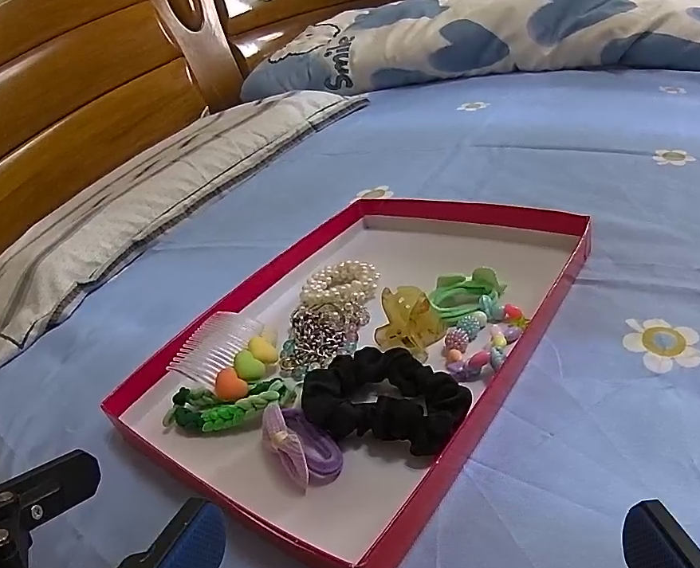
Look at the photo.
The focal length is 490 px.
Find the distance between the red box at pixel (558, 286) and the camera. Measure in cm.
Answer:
Looks like 26.5 centimetres.
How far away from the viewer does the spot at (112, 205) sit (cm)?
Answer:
Close to 62.0 centimetres.
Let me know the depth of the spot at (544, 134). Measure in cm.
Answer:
Estimated at 54.3 centimetres.
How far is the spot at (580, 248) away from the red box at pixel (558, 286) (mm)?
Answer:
I get 50 millimetres.
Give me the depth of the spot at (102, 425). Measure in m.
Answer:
Looks like 0.304 metres.
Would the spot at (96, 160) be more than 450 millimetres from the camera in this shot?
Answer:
yes
